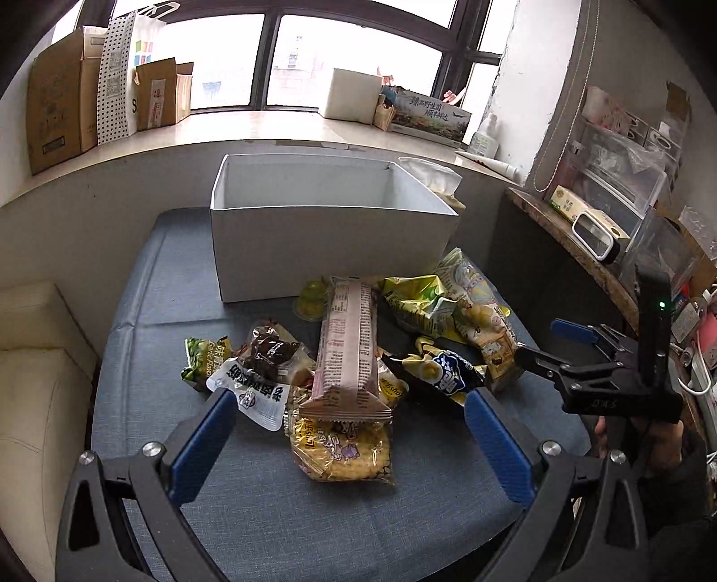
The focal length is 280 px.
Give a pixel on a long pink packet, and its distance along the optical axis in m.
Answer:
(347, 354), 0.223 m

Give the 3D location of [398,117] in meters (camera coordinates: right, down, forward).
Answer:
(0.139, -0.598, 0.696)

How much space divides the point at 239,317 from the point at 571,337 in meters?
0.373

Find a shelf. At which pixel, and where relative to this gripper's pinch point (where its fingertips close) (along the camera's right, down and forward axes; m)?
(554, 224), offset (0.484, -0.243, 0.381)

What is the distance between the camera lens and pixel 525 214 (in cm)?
73.2

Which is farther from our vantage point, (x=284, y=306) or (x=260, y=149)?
(x=260, y=149)

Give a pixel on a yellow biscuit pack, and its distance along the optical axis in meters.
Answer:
(341, 448), 0.196 meters

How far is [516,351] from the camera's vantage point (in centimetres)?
19.7

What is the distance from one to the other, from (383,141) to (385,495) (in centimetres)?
65.5

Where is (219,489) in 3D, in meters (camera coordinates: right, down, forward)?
(-0.107, 0.143, 0.167)

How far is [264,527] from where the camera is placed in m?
0.154

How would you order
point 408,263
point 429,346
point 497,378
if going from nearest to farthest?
1. point 429,346
2. point 497,378
3. point 408,263

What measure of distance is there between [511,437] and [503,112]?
98.6 cm

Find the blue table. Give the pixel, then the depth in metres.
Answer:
[278,515], 0.164 metres

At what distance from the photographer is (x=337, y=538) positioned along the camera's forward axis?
0.521 feet

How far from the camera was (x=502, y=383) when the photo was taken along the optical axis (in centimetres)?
27.7

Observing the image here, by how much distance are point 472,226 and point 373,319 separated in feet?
1.957

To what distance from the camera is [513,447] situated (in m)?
0.069

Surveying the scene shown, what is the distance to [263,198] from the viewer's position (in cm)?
41.3

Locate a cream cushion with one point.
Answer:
[36, 403]

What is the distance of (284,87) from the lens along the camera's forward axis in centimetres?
73.4

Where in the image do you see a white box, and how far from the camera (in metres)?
[323, 251], 0.293 metres

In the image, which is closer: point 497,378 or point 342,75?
point 497,378
